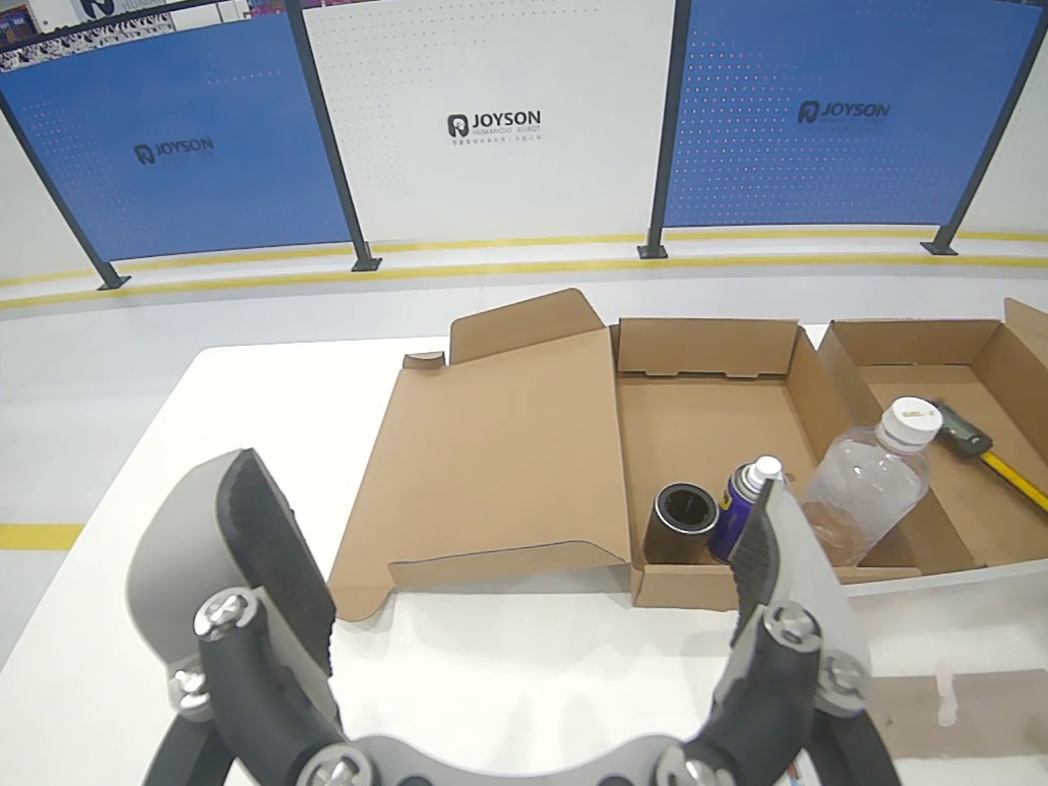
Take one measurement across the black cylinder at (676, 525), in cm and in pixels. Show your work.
Physical size ~ 4.5 cm
Endpoints: (649, 517), (707, 535)
Size in pixels = sqrt((707 - 649)**2 + (535 - 517)**2) = 61 px
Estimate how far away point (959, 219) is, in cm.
226.2
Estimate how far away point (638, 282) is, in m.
2.240
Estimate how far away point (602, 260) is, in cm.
238.5
